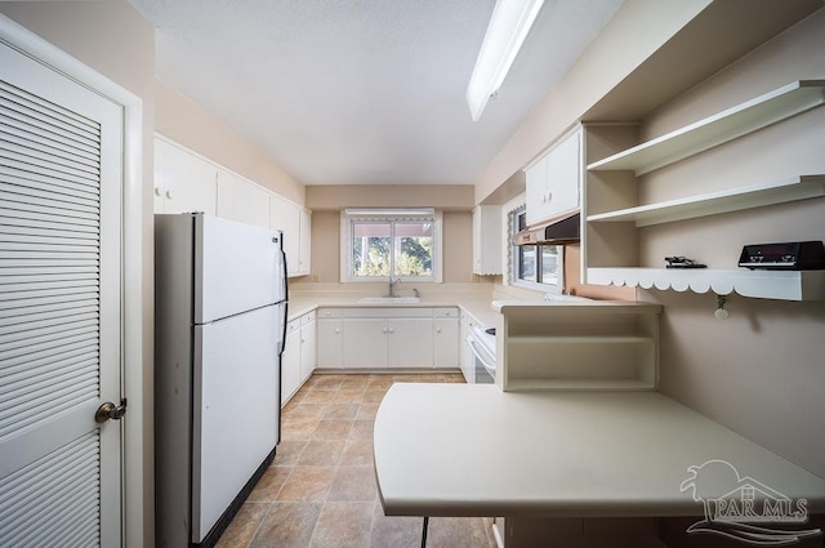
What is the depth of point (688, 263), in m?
1.194
